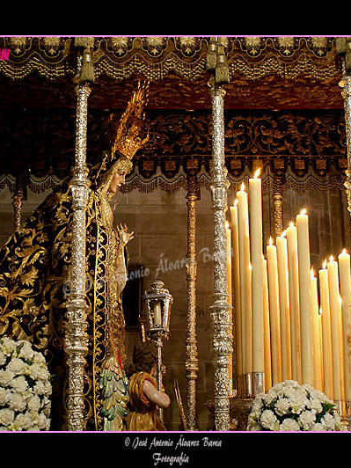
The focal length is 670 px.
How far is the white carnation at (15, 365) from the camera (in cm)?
327.5
